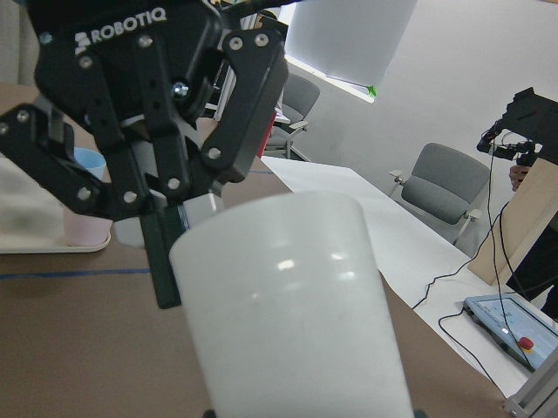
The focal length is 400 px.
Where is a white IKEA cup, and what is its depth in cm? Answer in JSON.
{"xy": [285, 305], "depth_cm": 11.3}
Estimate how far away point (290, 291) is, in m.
0.114
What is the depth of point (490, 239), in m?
1.238
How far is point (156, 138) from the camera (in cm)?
16.7
